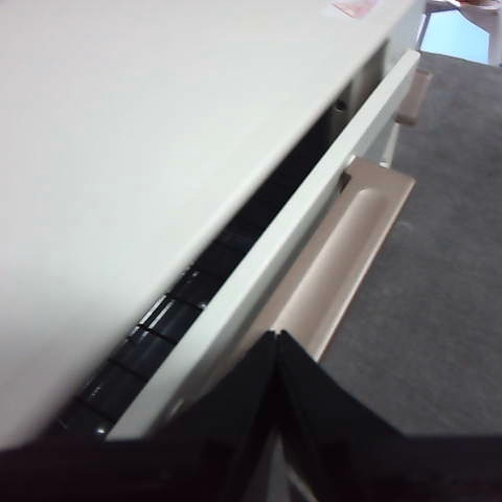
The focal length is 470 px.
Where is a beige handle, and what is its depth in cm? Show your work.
Pixel: (307, 303)
Opposite edges: (306, 245), (363, 276)
Size in pixels = sqrt((363 - 306)^2 + (276 - 245)^2) = 65 px
Actual size ≈ 2.1 cm
Distance = focal length * actual size / size in pixels = 470 * 2.1 / 65 = 15.2 cm
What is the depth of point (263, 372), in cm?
10.4
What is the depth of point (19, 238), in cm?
14.3
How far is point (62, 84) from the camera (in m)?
0.200
